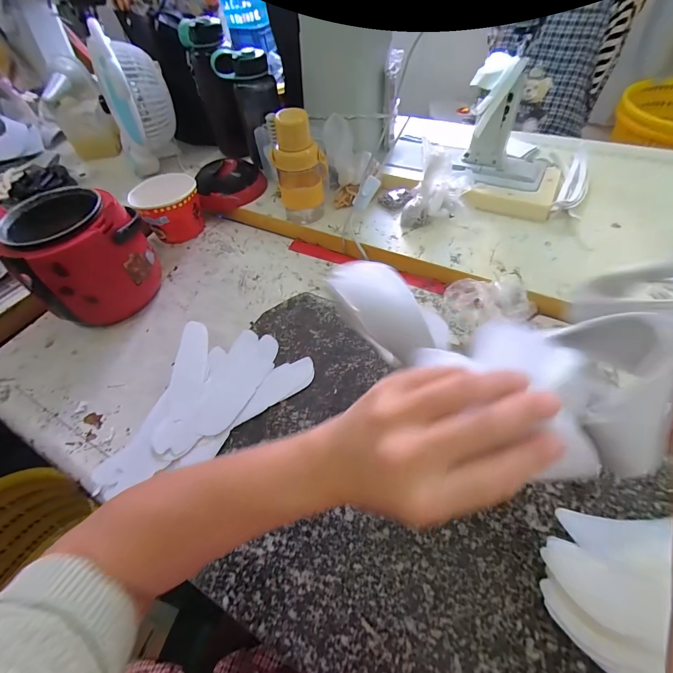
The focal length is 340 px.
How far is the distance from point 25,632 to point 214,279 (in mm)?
541

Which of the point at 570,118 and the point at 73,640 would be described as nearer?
the point at 73,640

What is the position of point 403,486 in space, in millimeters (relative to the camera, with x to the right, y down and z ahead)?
(29, 64, 146)

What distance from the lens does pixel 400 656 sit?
0.972ft

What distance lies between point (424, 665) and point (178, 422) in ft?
1.147

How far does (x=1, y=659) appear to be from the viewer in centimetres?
15.7

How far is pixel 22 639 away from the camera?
0.165 metres

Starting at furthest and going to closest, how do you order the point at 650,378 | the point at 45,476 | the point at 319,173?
1. the point at 45,476
2. the point at 319,173
3. the point at 650,378

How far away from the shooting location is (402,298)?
283mm

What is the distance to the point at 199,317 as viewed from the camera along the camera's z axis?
57.6 cm

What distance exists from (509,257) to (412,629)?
0.528m

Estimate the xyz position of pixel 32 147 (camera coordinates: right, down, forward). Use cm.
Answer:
(-90.4, -56.2, 102.4)

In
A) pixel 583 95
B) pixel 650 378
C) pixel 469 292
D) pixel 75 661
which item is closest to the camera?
pixel 75 661

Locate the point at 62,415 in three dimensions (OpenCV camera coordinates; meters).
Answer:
(-0.391, 0.113, 0.491)

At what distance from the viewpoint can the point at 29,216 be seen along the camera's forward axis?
1.899ft

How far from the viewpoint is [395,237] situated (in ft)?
2.079

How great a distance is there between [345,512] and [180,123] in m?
1.046

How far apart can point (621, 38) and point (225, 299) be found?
3.719 feet

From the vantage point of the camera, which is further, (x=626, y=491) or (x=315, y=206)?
(x=315, y=206)

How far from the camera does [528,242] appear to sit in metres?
0.601

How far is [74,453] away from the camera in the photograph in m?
0.453

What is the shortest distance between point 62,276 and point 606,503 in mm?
724

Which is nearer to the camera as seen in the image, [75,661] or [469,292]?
[75,661]
